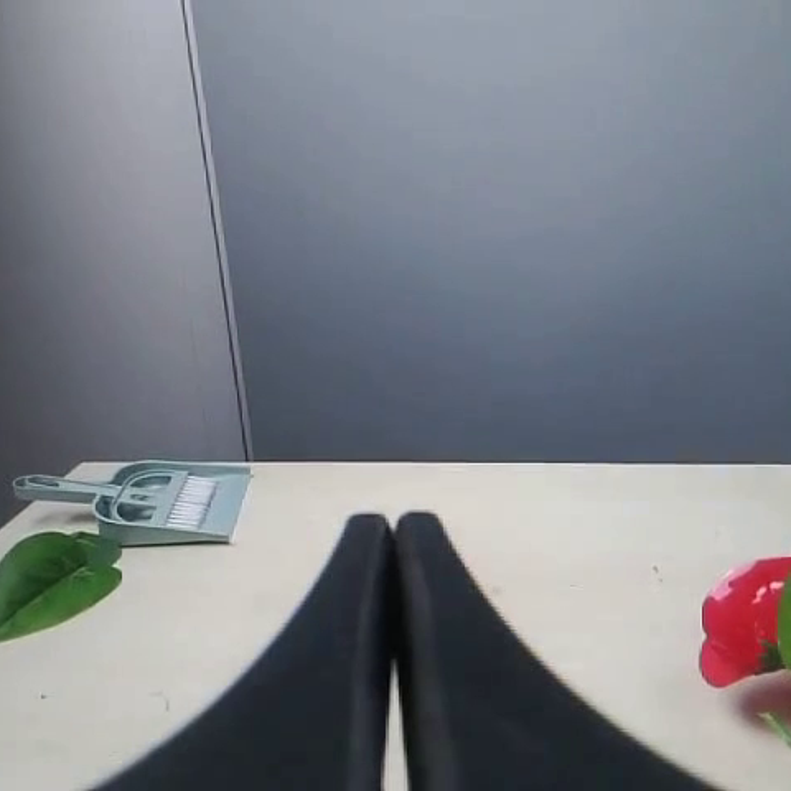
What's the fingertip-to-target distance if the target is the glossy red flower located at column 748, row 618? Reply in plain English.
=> From the end effector fingertips to the glossy red flower located at column 748, row 618 it is 32.7 centimetres.
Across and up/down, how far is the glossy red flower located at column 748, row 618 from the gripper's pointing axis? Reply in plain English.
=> The alignment correction needed for the glossy red flower located at column 748, row 618 in gripper coordinates is 17.0 centimetres right and 17.7 centimetres down.
